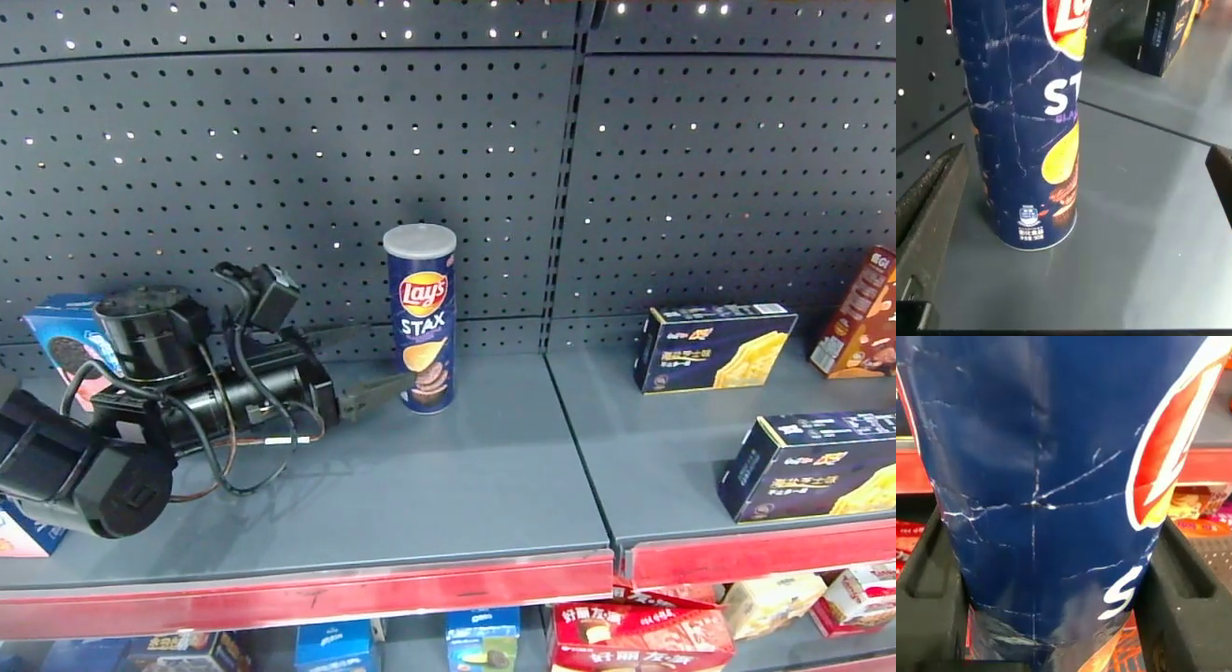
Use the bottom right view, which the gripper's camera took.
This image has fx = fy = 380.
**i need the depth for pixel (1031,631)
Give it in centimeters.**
~9.0 cm

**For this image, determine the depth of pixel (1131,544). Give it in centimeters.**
~7.8 cm

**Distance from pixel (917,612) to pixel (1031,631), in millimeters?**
~28 mm

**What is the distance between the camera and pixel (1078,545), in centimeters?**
~7.2 cm

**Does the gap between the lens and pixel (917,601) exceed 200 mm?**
no

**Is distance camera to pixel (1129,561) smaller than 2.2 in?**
no

